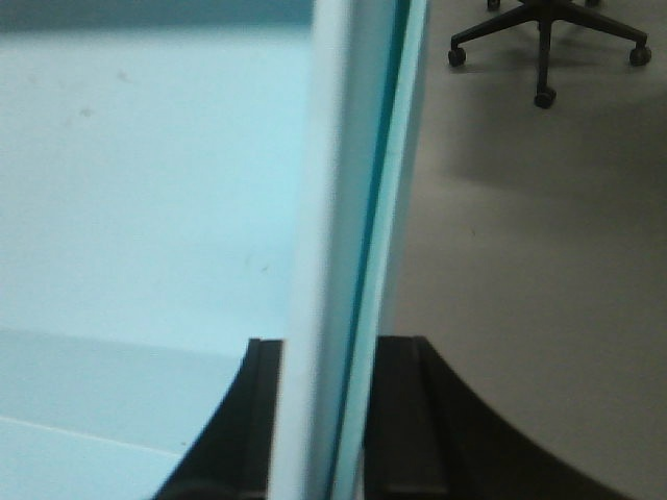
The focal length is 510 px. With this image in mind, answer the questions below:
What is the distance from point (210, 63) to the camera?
0.643ft

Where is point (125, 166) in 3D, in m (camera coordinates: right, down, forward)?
(-0.081, -0.027, 0.204)

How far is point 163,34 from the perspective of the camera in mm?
199

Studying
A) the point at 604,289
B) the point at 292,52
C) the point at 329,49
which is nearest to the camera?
the point at 329,49

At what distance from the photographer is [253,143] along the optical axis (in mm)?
192

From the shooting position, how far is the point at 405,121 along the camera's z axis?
0.387ft

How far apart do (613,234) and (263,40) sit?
1.288 m

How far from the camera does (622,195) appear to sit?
148.0 cm

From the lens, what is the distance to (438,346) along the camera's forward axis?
1160mm

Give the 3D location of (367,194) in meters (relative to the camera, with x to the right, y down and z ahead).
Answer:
(0.008, -0.009, 0.113)

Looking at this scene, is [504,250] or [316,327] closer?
[316,327]

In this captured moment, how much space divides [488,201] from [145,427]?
140.0cm

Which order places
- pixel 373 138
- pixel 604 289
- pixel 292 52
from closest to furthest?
1. pixel 373 138
2. pixel 292 52
3. pixel 604 289

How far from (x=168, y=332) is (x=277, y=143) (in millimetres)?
86

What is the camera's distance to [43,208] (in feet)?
0.711

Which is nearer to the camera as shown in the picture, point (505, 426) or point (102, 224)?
point (505, 426)

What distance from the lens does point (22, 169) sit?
8.66 inches

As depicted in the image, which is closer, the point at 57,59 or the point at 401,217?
the point at 401,217

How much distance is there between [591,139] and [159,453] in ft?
5.523

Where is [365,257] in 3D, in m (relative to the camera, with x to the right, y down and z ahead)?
(0.007, 0.006, 0.115)

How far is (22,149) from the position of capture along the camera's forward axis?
0.220 meters

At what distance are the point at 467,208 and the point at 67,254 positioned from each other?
1389mm

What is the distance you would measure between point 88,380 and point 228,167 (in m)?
0.106
